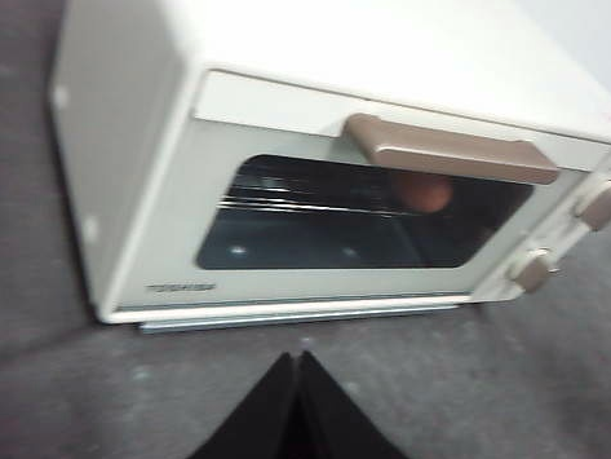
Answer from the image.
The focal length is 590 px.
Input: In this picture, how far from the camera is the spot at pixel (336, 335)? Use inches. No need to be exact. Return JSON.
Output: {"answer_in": 17}
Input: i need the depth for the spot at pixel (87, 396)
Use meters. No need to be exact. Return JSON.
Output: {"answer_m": 0.32}
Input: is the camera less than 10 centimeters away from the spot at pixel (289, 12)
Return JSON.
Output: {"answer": false}
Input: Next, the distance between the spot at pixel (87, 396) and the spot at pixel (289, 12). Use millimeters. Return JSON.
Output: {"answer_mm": 228}
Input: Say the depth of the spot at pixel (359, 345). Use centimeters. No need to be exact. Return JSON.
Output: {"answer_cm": 44}
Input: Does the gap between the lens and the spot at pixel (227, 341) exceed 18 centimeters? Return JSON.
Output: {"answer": true}
